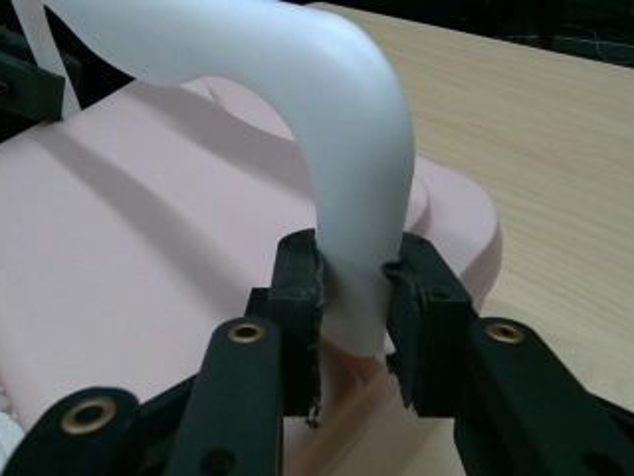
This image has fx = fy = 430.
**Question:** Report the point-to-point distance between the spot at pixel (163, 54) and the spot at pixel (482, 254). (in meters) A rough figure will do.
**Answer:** 0.13 m

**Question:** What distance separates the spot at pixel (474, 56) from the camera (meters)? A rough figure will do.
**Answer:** 0.50 m

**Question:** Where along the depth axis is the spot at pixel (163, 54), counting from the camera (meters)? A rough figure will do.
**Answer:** 0.10 m

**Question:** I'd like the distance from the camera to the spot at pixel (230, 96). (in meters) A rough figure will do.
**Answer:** 0.23 m

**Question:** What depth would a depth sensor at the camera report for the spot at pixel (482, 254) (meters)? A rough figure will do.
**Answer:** 0.16 m

